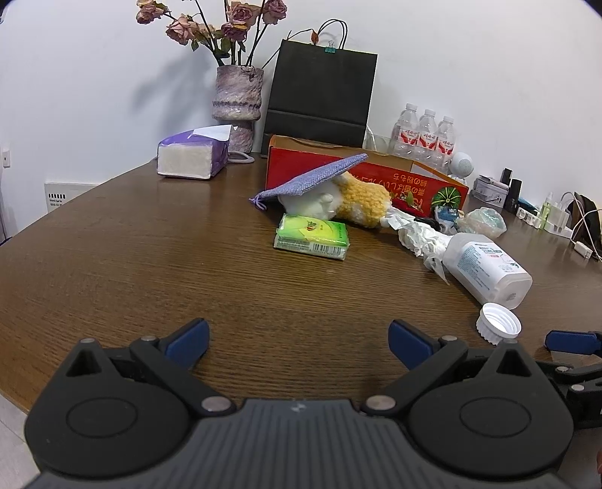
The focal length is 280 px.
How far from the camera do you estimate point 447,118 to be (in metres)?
0.695

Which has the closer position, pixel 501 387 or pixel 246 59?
pixel 501 387

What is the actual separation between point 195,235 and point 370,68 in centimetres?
61.1

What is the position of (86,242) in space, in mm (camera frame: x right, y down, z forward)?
(-213, -11, 223)

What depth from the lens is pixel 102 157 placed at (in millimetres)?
794

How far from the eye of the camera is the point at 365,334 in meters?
0.179

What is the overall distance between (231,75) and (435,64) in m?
0.603

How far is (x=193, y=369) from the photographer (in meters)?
0.134

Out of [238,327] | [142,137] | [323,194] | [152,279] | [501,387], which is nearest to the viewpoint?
[501,387]

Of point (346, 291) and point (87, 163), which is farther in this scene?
point (87, 163)

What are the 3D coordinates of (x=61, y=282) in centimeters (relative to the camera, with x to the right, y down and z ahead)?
(-19.3, 2.3, 16.6)

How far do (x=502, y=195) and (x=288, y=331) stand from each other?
928 mm

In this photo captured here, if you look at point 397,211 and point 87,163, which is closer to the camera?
point 397,211

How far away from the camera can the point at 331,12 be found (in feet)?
1.928

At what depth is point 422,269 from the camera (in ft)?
0.891

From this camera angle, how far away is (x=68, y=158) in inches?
30.91

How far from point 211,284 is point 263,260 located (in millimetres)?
57

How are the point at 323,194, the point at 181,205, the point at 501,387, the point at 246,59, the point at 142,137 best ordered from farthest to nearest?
the point at 142,137, the point at 246,59, the point at 181,205, the point at 323,194, the point at 501,387

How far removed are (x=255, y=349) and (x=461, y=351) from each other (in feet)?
0.368

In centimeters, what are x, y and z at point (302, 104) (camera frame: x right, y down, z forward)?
(0.8, -37.5, 63.7)

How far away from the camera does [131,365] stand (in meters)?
0.079

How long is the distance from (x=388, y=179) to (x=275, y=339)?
31.0 centimetres

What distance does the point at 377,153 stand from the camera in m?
0.591
